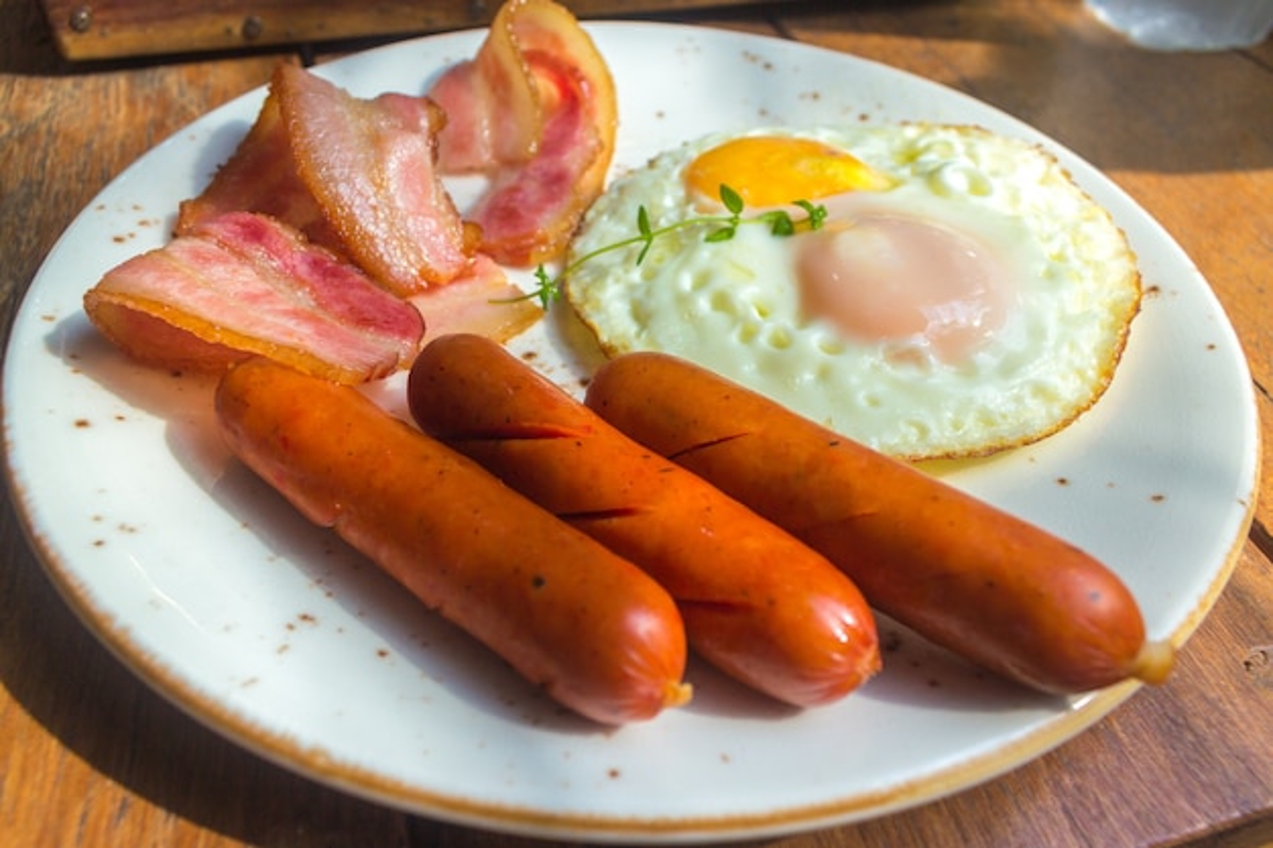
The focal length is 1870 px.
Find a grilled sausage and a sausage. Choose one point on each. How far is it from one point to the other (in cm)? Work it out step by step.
Grilled sausage: at (464, 543), depth ≈ 32.7 cm
Sausage: at (895, 529), depth ≈ 33.2 cm
Difference across the image ≈ 7.6 cm
Depth difference = 33.2 - 32.7 = 0.5 cm
Distance = √(difference across the image² + depth difference²) = √(7.6² + 0.5²) = 7.6 cm
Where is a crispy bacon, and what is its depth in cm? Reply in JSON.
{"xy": [255, 306], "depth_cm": 38.5}
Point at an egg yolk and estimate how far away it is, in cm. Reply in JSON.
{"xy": [905, 283], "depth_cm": 40.6}
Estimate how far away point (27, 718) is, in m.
0.34
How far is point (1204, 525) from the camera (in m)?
0.36
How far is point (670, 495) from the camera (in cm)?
33.6
